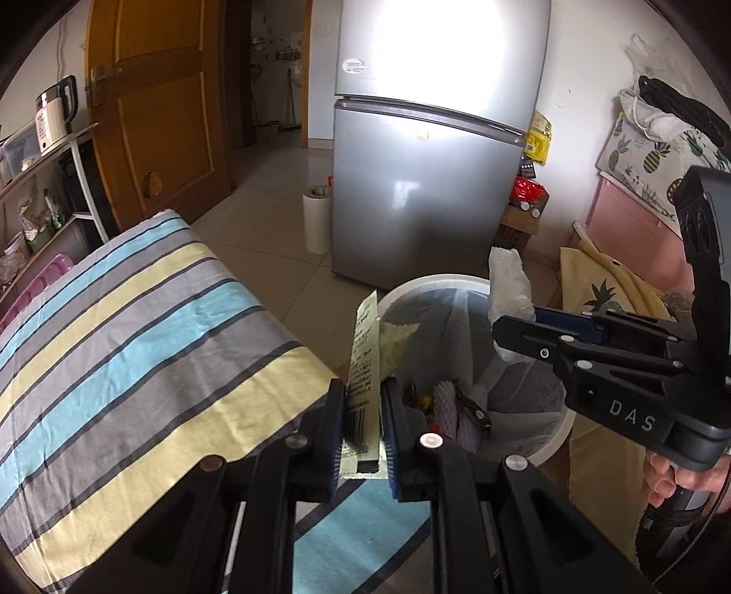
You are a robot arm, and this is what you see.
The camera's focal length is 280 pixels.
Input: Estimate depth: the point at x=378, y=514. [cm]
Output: It's roughly 12.8cm from the lens.
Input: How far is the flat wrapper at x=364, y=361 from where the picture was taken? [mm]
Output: That's 118mm.
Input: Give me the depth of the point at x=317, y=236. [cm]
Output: About 105.4cm.
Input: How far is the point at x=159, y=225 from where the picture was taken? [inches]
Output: Around 12.5in.
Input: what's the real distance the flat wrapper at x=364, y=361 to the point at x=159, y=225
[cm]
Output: Around 38.6cm, point to point.
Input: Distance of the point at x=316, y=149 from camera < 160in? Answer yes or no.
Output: Yes
